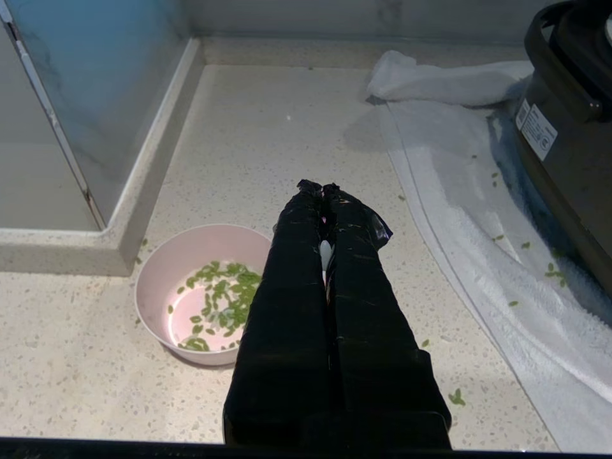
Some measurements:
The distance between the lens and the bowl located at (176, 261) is 34.6 cm.
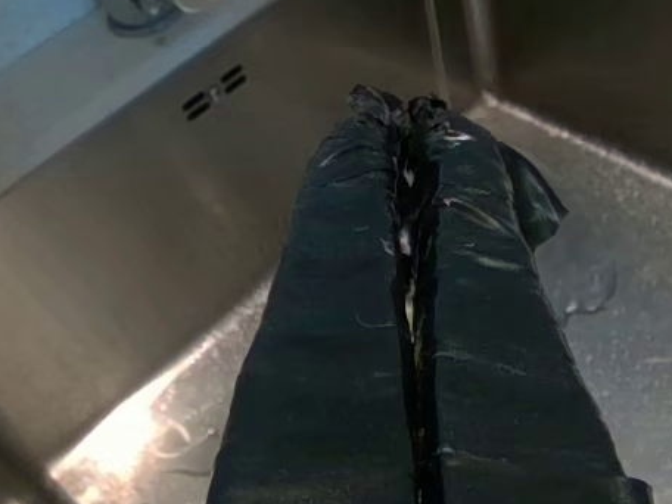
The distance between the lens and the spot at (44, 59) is 59.9 cm.
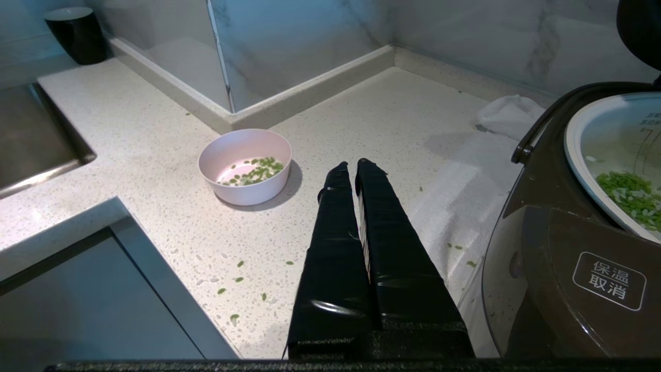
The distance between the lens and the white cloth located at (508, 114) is 50.8 cm.
